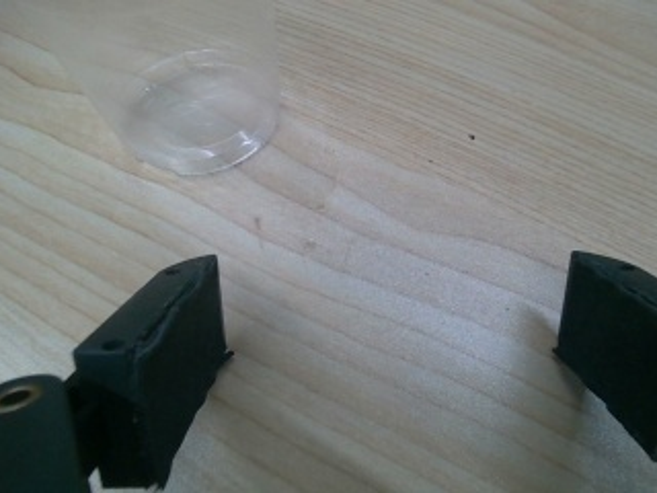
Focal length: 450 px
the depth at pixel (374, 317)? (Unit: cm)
Estimated at 10 centimeters.
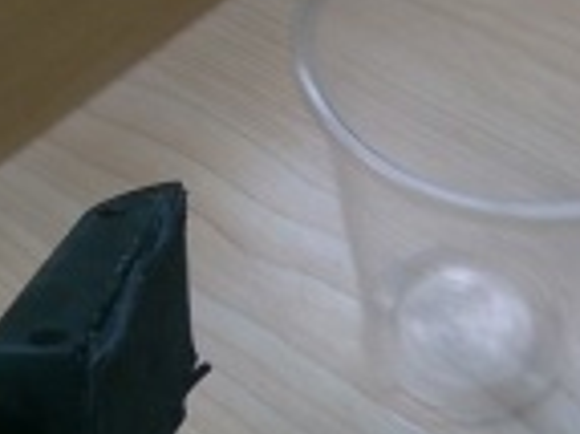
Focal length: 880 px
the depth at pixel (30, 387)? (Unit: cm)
Estimated at 7 centimeters.
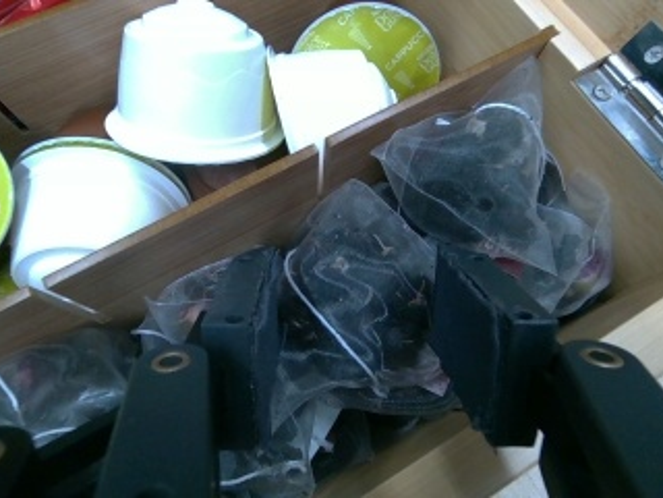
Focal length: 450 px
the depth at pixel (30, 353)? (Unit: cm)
Estimated at 10 centimeters.
